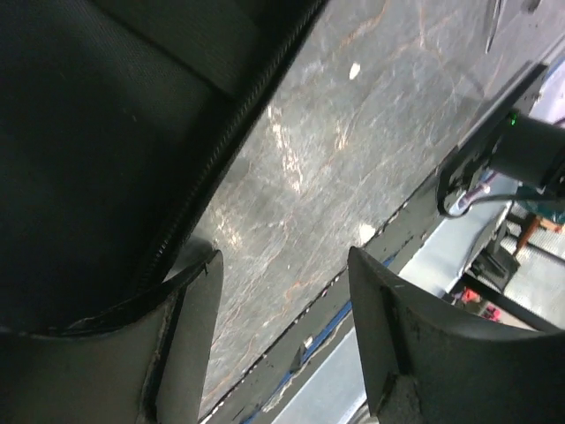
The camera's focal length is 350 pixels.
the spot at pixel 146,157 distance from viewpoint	105 mm
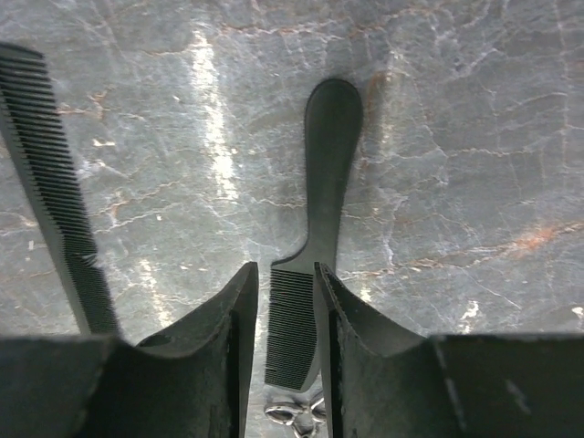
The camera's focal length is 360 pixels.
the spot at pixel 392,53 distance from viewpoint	120 mm
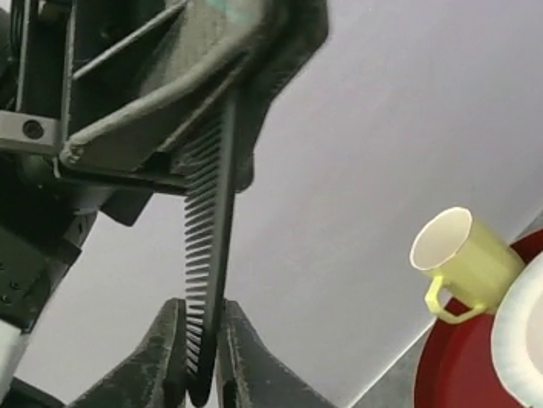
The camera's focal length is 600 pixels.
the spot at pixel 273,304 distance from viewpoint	831 mm
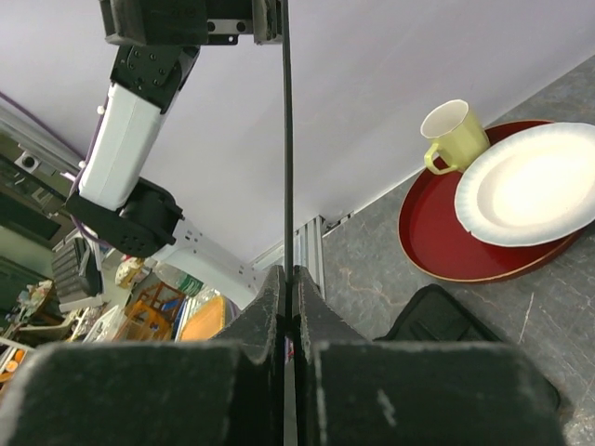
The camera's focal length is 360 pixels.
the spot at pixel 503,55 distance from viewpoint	669 mm
